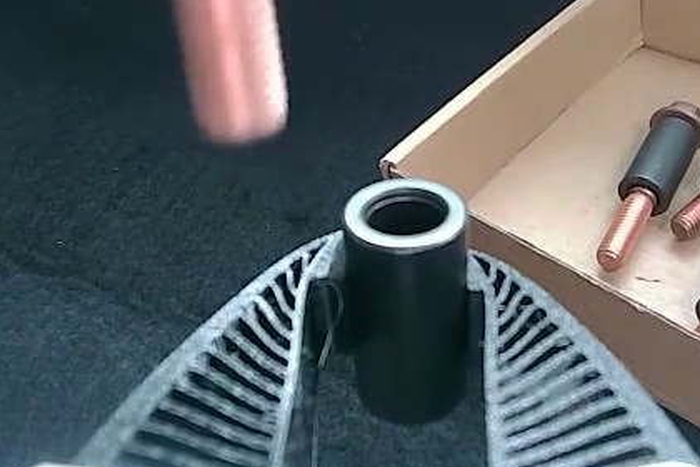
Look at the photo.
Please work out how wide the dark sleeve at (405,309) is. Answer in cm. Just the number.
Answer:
1.9
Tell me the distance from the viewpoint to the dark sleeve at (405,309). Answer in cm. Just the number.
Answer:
11.4
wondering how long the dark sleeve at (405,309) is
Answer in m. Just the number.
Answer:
0.042
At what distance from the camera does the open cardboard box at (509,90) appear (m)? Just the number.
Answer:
0.273
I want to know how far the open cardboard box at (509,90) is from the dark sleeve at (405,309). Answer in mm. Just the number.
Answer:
169
